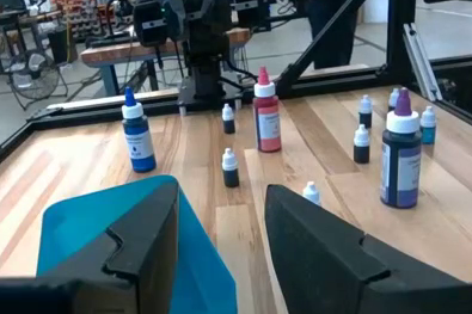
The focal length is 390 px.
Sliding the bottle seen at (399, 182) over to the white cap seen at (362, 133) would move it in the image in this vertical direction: up.
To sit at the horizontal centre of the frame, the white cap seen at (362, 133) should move left.
